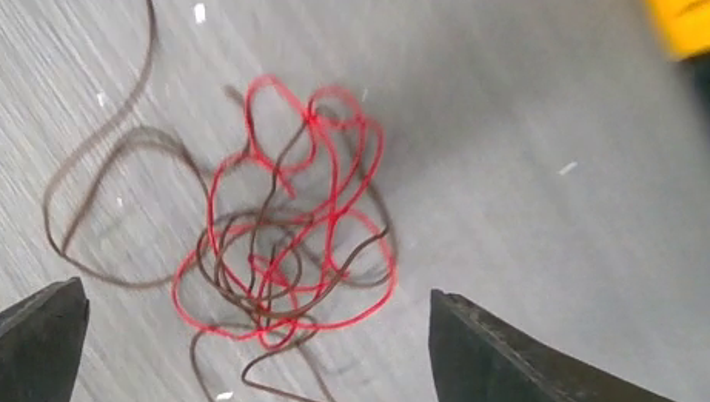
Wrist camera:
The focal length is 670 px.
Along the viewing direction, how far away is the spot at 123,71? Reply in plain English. Along the camera's viewing axis, the spot at 123,71 is 30.2 centimeters out.
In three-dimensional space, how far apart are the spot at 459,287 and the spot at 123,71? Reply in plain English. Taking depth into account, the spot at 459,287 and the spot at 123,71 are 18.5 centimeters apart.
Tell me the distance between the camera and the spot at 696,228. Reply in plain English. The scene depth at the spot at 696,228 is 30.2 centimeters.
